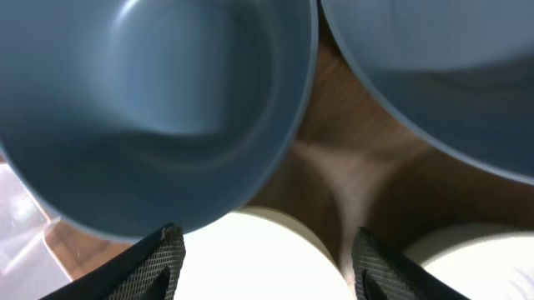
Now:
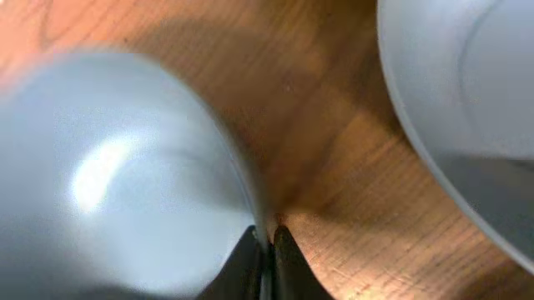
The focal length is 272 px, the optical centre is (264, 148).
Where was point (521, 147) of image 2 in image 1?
[434, 63]
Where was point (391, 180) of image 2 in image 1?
[334, 97]
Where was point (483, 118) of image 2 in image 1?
[409, 40]
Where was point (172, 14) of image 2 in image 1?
out of view
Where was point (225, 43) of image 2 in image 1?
out of view
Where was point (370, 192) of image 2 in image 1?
[317, 108]
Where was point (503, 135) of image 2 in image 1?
[422, 54]
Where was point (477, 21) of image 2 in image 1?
out of view
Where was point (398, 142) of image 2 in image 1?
[341, 64]
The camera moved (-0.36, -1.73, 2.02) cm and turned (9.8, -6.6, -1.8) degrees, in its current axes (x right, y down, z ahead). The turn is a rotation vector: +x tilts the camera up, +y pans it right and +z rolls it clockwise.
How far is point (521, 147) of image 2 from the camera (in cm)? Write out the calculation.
Same point in image 1: (434, 63)
Lens distortion: small
With the camera's turn undone = (434, 63) rotated by (-9.8, 6.6, 1.8) degrees = (476, 113)
Parallax in x = 476 - 521 = -45 px
Pixels from centre = 476 - 264 = 212 px
Depth = (focal length · move right - pixels from centre · move ahead) / parallax = (272 · (-0.36) - 212 · 2.02) / (-45) = (-97.92 - 428.24) / (-45) = -526.16 / (-45) = 11.7 cm
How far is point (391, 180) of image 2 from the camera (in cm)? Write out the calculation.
Same point in image 1: (334, 97)
Lens distortion: small
With the camera's turn undone = (334, 97) rotated by (-9.8, 6.6, 1.8) degrees = (368, 146)
Parallax in y = 146 - 180 = -34 px
Pixels from centre = 146 - 148 = -2 px
Depth = (focal length · move down - pixels from centre · move ahead) / parallax = (272 · (-1.73) - (-2) · 2.02) / (-34) = (-470.56 - (-4.04)) / (-34) = -466.52 / (-34) = 13.7 cm
